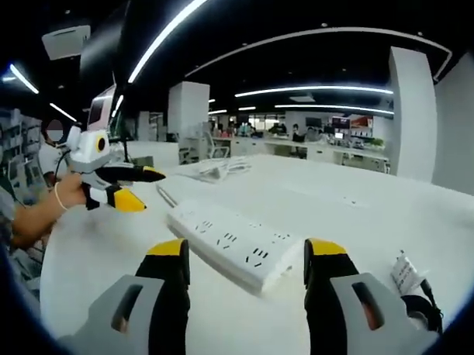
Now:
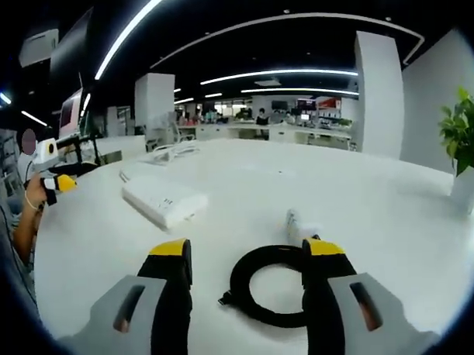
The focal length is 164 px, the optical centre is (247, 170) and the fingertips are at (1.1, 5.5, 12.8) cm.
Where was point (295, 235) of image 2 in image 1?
[411, 284]
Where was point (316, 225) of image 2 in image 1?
[426, 271]
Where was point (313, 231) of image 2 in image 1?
[423, 278]
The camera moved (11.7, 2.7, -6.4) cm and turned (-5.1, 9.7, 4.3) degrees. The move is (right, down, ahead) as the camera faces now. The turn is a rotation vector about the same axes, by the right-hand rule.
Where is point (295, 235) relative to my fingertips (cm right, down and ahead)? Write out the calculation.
Same point in image 1: (411, 284)
Lens distortion: too large to triangulate
Depth ≈ 17.6 cm
Right of the camera ≈ 5.7 cm
Down from the camera ≈ 7.6 cm
From the fingertips = (right, down, depth) - fingertips = (5.7, 7.6, 17.6) - (1.1, 5.5, 12.8) = (4.6, 2.1, 4.8) cm
Between the fingers? no
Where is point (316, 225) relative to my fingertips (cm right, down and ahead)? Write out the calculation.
Same point in image 1: (426, 271)
Lens distortion: too large to triangulate
Depth ≈ 17.4 cm
Right of the camera ≈ 8.2 cm
Down from the camera ≈ 6.5 cm
From the fingertips = (right, down, depth) - fingertips = (8.2, 6.5, 17.4) - (1.1, 5.5, 12.8) = (7.1, 1.0, 4.6) cm
Between the fingers? no
